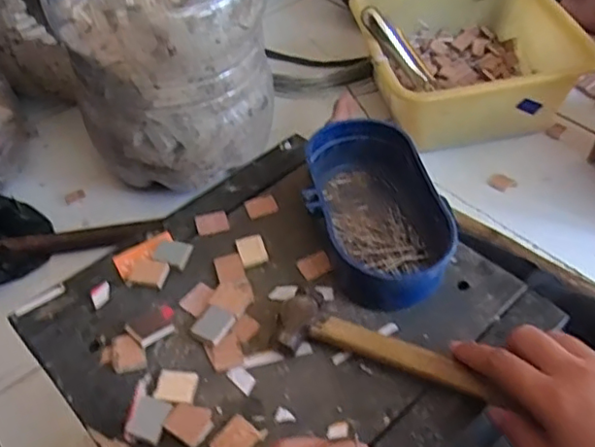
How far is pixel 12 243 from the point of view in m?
0.717

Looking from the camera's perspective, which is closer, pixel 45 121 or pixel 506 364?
pixel 506 364

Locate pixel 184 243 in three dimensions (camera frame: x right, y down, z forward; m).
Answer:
(-0.085, 0.015, 0.451)

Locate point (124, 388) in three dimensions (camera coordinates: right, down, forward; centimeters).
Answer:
(-11.0, 10.5, 38.0)

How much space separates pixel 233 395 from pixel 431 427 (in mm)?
122

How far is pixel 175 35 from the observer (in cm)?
62.1

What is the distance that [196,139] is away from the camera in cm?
68.9

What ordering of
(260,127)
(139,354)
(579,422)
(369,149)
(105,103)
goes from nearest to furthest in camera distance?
(579,422) < (139,354) < (369,149) < (105,103) < (260,127)

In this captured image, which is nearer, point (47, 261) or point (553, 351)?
point (553, 351)

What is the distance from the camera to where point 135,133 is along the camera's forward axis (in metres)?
0.695

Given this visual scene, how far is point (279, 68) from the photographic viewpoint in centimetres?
96.1

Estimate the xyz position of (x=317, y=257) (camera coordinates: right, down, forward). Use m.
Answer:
(0.015, 0.025, 0.440)

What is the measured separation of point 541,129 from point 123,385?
667mm

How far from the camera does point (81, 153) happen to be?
0.855m

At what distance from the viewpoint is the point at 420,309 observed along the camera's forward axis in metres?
0.413

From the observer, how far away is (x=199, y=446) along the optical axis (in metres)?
0.350

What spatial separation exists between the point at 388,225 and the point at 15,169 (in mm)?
565

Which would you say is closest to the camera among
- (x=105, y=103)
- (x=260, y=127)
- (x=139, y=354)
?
(x=139, y=354)

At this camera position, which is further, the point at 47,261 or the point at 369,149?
the point at 47,261

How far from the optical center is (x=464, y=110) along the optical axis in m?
0.734

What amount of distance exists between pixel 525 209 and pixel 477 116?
13.1 cm

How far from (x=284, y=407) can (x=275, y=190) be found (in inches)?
7.36

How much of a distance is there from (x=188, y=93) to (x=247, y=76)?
78mm
